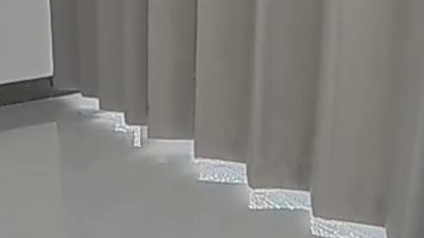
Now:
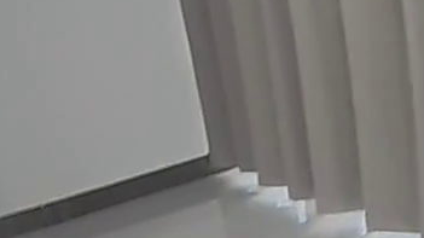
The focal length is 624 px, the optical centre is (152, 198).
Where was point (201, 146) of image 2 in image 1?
[45, 67]
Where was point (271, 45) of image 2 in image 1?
out of view
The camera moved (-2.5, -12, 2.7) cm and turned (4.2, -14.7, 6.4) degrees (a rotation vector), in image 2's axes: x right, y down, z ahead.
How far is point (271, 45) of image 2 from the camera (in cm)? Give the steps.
In image 1: out of view, so can't triangulate
Depth by eye ≈ 189.9 cm
